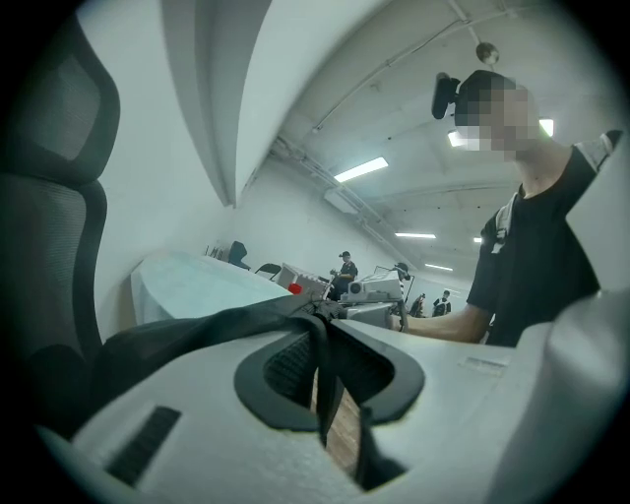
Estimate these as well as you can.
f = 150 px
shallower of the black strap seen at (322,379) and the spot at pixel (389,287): the black strap seen at (322,379)
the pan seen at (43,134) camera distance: no pan in view
